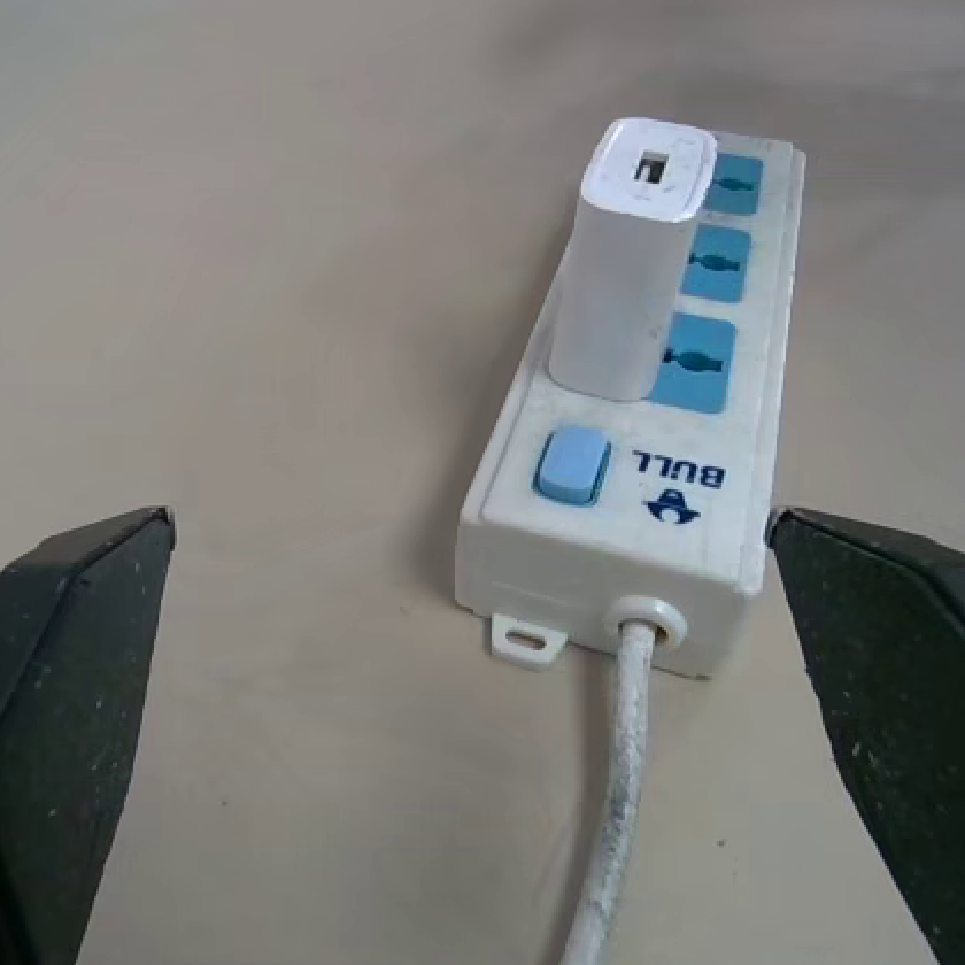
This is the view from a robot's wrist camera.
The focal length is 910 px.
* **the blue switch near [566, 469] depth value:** 0.17 m
